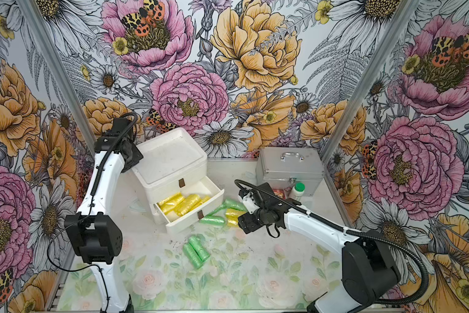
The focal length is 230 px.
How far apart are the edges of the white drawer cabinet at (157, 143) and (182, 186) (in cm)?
21.2
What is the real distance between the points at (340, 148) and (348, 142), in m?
0.065
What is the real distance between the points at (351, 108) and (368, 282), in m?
0.841
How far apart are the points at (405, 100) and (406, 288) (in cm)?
62.6
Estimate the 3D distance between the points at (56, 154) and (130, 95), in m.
0.379
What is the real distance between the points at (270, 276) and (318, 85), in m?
0.788
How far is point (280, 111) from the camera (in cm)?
106.3
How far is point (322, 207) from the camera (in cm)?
105.2
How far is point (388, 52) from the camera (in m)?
0.839
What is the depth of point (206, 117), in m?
1.081
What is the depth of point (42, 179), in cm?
82.7
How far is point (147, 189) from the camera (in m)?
0.815
